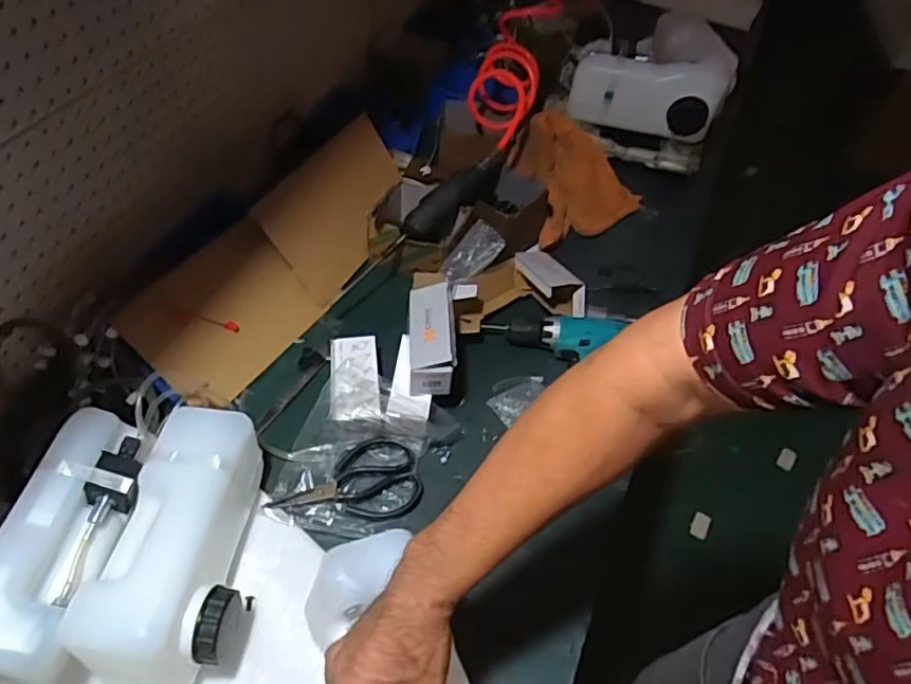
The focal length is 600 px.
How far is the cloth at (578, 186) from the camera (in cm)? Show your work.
Endpoints: (554, 108), (593, 236)
Actual span ≈ 23.8 cm
Apparent span = √((593 - 554)² + (236 - 108)²) = 134 px
Depth = focal length × actual span / apparent span = 600 × 23.8 / 134 = 106.6 cm
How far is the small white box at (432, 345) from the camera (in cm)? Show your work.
Endpoints: (431, 284), (434, 396)
Actual span ≈ 14.8 cm
Apparent span = √((434 - 431)² + (396 - 284)²) = 112 px
Depth = focal length × actual span / apparent span = 600 × 14.8 / 112 = 79.3 cm
